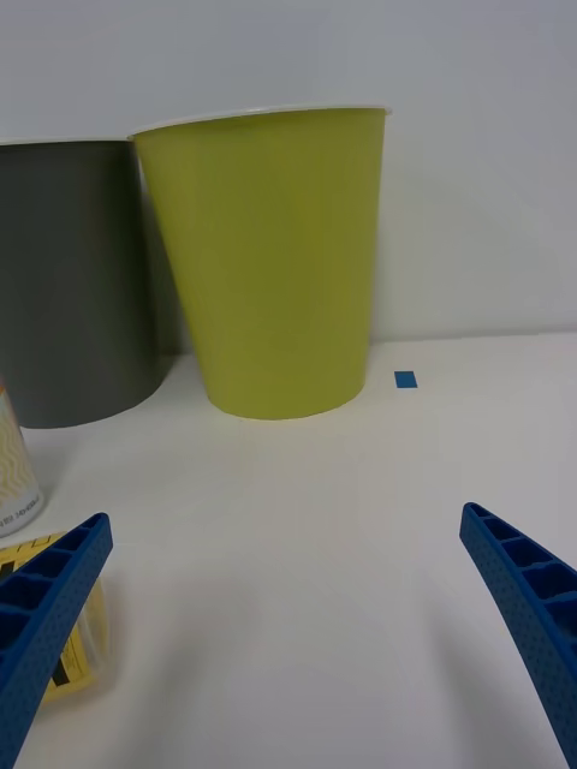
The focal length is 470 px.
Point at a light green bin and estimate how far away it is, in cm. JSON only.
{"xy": [271, 249], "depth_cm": 33.2}
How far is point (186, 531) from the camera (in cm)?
28.6
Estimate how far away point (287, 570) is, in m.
0.25
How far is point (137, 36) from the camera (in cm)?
43.2
